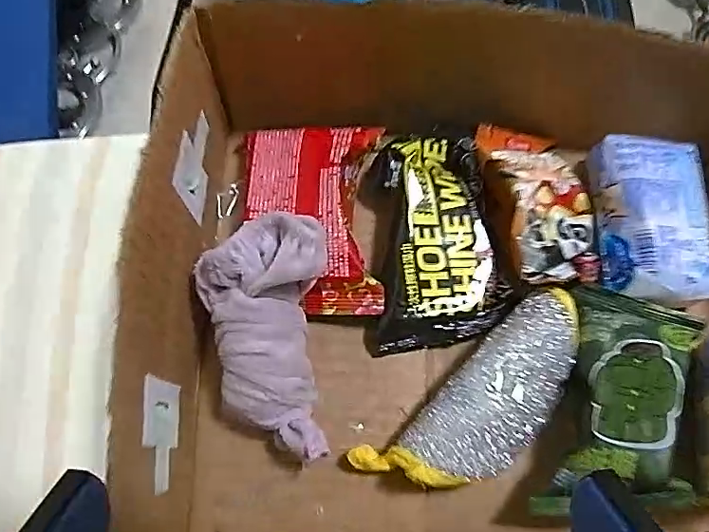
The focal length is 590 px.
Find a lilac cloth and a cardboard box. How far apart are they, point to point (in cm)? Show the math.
Lilac cloth: at (256, 275), depth ≈ 27.0 cm
Cardboard box: at (214, 521), depth ≈ 29.6 cm
Gap across the image ≈ 13.3 cm
Depth gap = 29.6 - 27.0 = 2.6 cm
Total distance = √(gap across the image² + depth gap²) = √(13.3² + 2.6²) = 13.6 cm
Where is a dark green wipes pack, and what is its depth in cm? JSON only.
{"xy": [636, 349], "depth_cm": 27.4}
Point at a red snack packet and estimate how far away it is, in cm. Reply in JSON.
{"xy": [293, 168], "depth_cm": 32.0}
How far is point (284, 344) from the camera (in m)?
0.277
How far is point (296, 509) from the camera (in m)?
0.296
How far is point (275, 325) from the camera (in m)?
0.275
